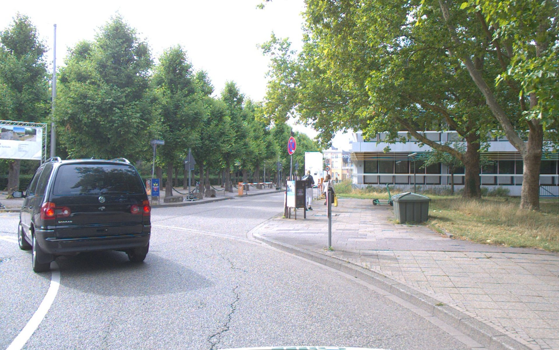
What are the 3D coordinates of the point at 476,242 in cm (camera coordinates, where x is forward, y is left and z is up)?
(959, -392, -136)

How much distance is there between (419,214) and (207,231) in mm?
6273

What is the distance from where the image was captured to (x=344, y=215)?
1754cm

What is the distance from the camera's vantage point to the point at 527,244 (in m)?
9.04

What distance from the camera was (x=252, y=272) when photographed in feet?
23.9

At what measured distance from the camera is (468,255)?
26.2ft

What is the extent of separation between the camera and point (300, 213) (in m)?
18.3

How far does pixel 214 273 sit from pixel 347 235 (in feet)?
14.8

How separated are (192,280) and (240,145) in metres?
39.6

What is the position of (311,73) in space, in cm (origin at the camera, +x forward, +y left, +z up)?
(2499, -144, 499)

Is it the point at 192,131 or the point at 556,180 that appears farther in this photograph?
the point at 556,180

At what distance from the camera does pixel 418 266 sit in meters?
7.20

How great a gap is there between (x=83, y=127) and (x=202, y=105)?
402 inches

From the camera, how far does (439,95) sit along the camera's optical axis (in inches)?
1123

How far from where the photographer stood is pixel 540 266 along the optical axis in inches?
276

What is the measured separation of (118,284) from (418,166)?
1722 inches

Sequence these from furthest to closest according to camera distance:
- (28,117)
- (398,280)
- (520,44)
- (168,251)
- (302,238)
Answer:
(28,117)
(302,238)
(168,251)
(520,44)
(398,280)

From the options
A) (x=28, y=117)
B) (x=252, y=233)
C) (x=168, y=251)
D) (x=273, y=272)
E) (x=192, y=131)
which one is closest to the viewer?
(x=273, y=272)

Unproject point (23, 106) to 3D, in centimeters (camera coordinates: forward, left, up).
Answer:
(2672, 1483, 354)

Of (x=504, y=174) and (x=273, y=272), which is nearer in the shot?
(x=273, y=272)

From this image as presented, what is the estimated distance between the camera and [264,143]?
5297cm

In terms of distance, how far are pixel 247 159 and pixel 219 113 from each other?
46.8 ft
